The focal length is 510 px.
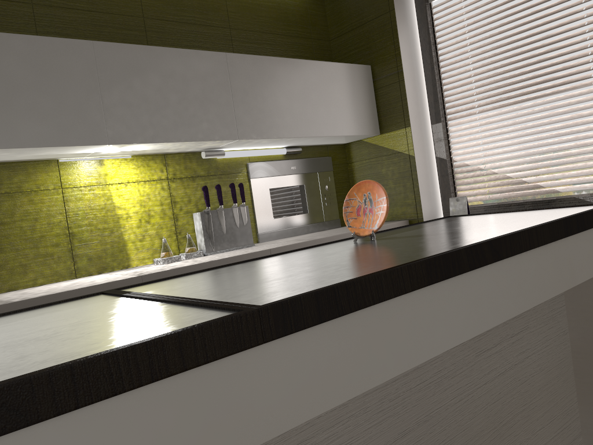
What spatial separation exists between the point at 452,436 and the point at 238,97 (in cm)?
182

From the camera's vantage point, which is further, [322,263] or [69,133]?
[69,133]

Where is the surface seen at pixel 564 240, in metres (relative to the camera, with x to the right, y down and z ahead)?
(0.74, 0.05, 1.42)

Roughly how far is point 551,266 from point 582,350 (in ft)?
2.19

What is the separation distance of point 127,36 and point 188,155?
653mm

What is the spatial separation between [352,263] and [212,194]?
179 centimetres

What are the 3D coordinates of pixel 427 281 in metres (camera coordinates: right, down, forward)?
(0.26, 0.12, 1.01)

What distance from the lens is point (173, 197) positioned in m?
2.66

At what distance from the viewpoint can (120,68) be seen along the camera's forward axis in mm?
2177

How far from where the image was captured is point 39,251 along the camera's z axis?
2239 millimetres

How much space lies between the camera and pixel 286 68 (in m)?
2.75

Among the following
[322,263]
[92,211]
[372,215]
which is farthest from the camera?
[92,211]

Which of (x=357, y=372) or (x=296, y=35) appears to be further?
(x=296, y=35)

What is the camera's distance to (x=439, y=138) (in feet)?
10.1

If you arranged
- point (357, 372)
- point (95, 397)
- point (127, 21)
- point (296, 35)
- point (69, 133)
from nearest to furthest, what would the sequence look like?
point (95, 397), point (357, 372), point (69, 133), point (127, 21), point (296, 35)

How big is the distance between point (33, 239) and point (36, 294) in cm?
40

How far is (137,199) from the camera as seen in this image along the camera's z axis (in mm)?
2535

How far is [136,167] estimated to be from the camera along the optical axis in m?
2.54

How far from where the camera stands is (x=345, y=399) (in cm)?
86

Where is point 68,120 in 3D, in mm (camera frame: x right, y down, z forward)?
(-901, -402, 2031)

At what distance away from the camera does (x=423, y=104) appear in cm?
313

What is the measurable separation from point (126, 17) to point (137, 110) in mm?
660

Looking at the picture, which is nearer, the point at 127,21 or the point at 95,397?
the point at 95,397
